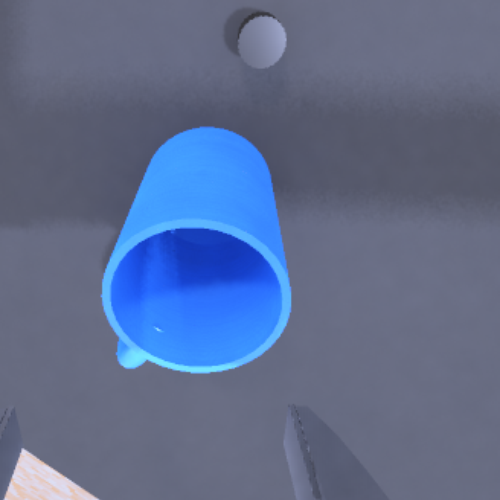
Work out how far the gripper fingertips are from the mug. Spell it out. Answer: ten centimetres
Compute the displacement from the fingertips to the cap in the end-effector frame. Spell it out. Answer: right: four centimetres; up: ten centimetres; forward: ten centimetres
In the robot's wrist image, does the tool tip move up or down to aim at pixel 340,22? Answer: up
is the gripper right of pixel 340,22 Answer: no
Advance the TCP 4.8 centimetres along its approach direction: would it remain short of pixel 340,22? Answer: yes
